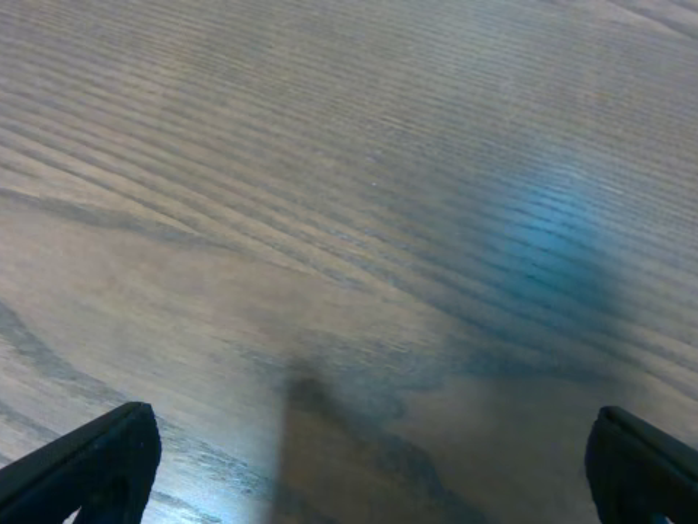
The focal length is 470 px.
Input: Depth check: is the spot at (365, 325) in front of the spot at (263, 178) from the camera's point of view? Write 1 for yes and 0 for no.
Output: 1
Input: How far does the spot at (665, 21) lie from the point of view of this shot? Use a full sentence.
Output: The camera is separated from the spot at (665, 21) by 226 mm.
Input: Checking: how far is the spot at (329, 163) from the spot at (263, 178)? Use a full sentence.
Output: As the crow flies, the spot at (329, 163) to the spot at (263, 178) is 27 mm.
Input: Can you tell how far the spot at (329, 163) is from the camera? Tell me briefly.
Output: The scene depth at the spot at (329, 163) is 197 mm.
